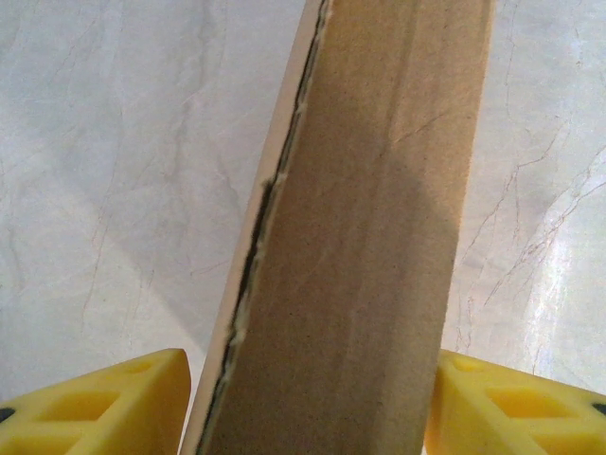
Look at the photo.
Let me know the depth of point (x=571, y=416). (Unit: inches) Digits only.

2.4

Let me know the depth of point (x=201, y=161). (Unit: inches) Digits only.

9.2

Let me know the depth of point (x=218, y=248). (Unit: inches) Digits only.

8.7

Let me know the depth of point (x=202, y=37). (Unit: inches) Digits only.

9.9

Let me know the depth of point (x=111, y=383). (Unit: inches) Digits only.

2.8

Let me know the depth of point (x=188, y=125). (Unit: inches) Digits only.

9.4

